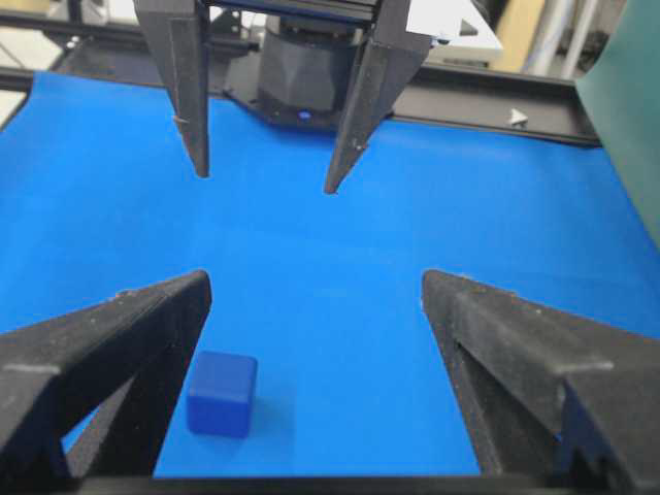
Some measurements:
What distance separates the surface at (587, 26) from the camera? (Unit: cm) 211.3
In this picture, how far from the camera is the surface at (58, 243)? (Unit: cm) 55.0
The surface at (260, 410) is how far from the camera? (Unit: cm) 46.1
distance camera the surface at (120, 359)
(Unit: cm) 10.9
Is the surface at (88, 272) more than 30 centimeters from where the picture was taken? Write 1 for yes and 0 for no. 1
